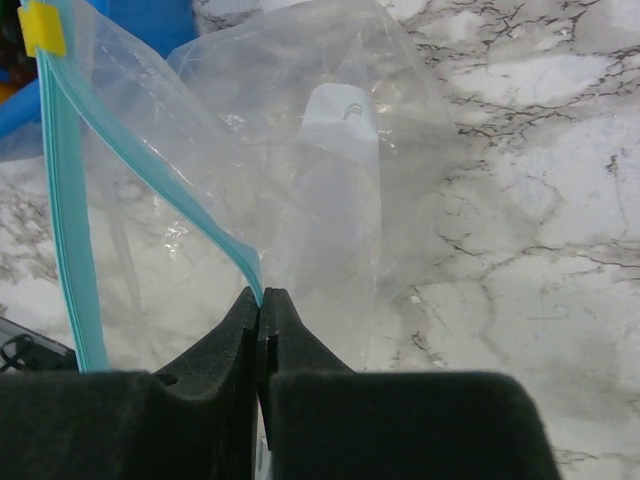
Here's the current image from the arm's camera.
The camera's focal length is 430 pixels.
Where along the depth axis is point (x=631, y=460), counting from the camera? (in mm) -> It's 254 millimetres away.
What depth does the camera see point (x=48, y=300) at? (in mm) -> Somewhere near 479 millimetres.
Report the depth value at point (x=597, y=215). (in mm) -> Estimated at 244 millimetres.
